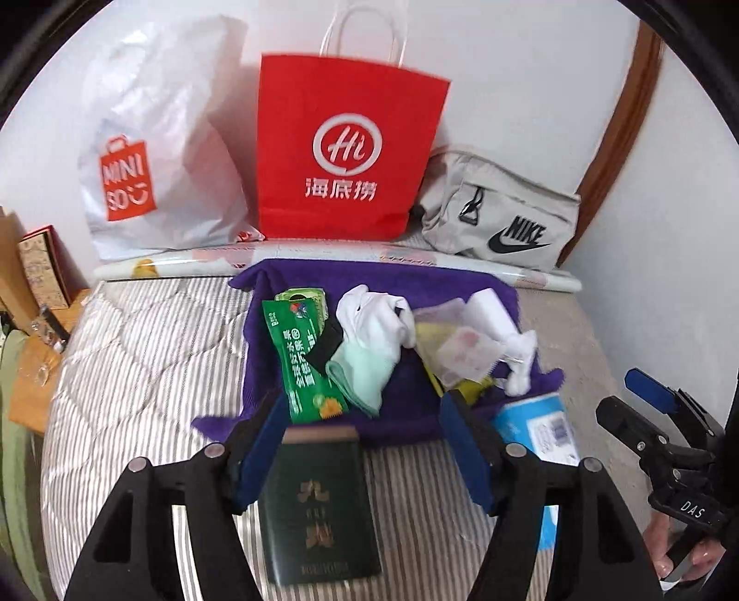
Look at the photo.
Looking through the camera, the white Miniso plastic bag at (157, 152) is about 19.9 centimetres away.
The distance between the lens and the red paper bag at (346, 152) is 30.8 centimetres.
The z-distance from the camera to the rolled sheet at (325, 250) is 35.0 centimetres.
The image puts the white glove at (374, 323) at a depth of 27.1 centimetres.
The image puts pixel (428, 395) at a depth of 28.9 centimetres.
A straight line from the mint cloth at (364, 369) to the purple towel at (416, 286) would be 15.3 centimetres long.
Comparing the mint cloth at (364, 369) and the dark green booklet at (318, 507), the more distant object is the mint cloth.
